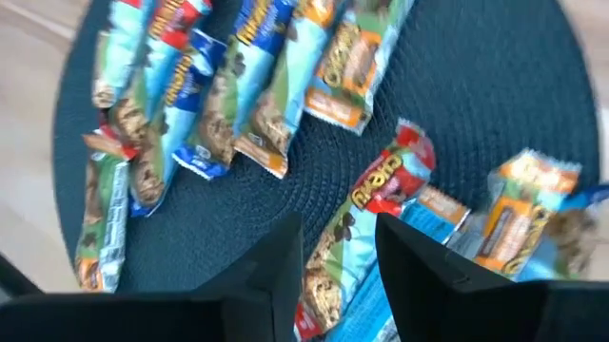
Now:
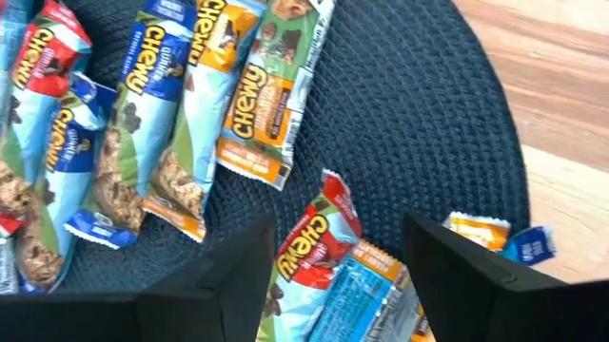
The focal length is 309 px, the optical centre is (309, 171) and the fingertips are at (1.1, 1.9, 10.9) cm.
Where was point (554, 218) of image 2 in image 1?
out of view
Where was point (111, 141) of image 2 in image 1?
[219, 84]
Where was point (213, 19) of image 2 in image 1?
out of view
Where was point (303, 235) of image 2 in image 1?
[378, 170]
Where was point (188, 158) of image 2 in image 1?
[283, 100]
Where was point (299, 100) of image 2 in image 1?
[384, 56]
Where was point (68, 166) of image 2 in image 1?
[182, 104]
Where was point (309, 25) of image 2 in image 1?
out of view
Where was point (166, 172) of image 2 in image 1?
[263, 111]
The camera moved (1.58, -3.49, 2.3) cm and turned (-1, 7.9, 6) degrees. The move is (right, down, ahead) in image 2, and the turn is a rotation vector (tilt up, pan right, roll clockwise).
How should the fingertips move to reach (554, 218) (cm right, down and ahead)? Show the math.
Match in image 1: out of view, so can't triangulate
Estimated depth ≈ 14.4 cm
Right of the camera = (x − centre x) × depth ÷ focal length = (554 − 309) × 14.4 ÷ 309 = 11.4 cm
Down from the camera = (y − centre y) × depth ÷ focal length = (218 − 171) × 14.4 ÷ 309 = 2.2 cm
Offset = (right, down, depth) − fingertips = (11.4, 2.2, 14.4) − (1.1, 1.9, 10.9) = (10.3, 0.3, 3.5) cm
Between the fingers? no
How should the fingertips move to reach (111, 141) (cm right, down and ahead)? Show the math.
Match in image 1: (219, 84)
Lens distortion: small
Corrected for the turn = (219, 84) rotated by (1, -7.9, -6) degrees = (160, 86)
Parallax in y = 86 − 141 = -55 px
Pixels from centre = 86 − 171 = -85 px
Depth = (focal length × move down − pixels from centre × move ahead) ÷ parallax = (309 × (-3.49) − (-85) × 2.3) ÷ (-55) = (-1078.41 − (-195.5)) ÷ (-55) = -882.91 ÷ (-55) = 16.1 cm
Right of the camera = (x − centre x) × depth ÷ focal length = (111 − 309) × 16.1 ÷ 309 = -10.3 cm
Down from the camera = (y − centre y) × depth ÷ focal length = (141 − 171) × 16.1 ÷ 309 = -1.6 cm
Offset = (right, down, depth) − fingertips = (-10.3, -1.6, 16.1) − (1.1, 1.9, 10.9) = (-11.4, -3.5, 5.2) cm
Between the fingers? no
